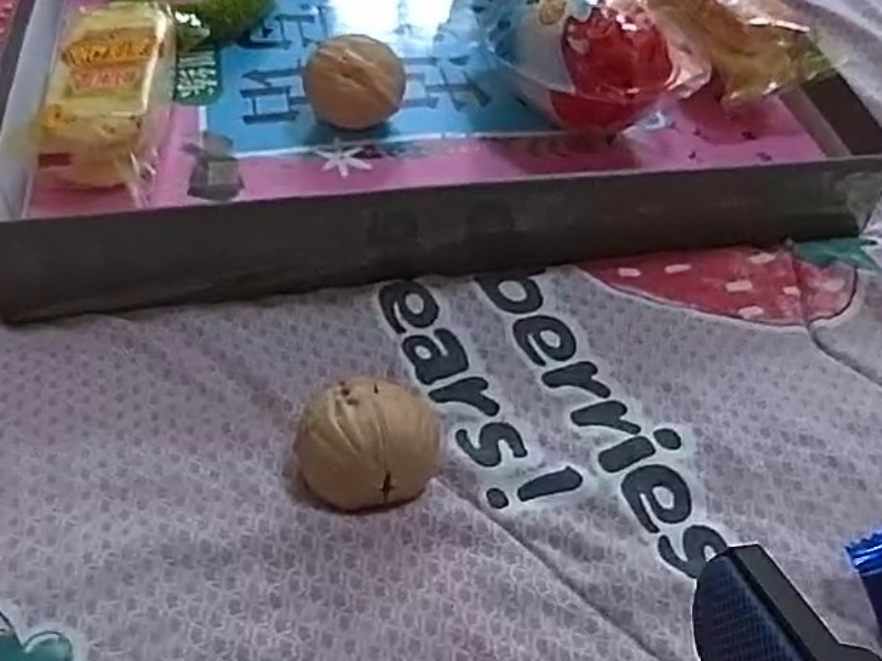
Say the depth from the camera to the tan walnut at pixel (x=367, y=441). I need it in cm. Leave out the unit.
19.3
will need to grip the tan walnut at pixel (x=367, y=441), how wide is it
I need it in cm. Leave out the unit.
3.4
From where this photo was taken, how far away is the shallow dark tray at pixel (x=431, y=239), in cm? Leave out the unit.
25.1
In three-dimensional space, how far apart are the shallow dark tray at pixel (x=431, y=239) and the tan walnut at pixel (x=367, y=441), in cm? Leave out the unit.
7.8
